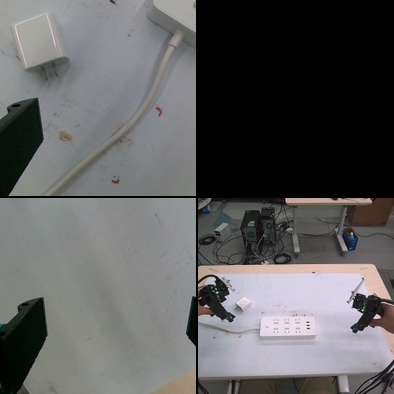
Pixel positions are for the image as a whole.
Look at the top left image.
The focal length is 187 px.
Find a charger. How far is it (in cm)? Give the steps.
Location: (39, 40)
Opposite edges: (18, 56), (64, 40)
Span in the image = sqrt((64 - 18)^2 + (56 - 40)^2) = 49 px
Actual span: about 4.9 cm
Distance from the camera = focal length * actual span / span in the image = 187 * 4.9 / 49 = 18.7 cm
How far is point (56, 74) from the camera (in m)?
0.21
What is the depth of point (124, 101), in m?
0.21
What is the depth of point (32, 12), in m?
0.21
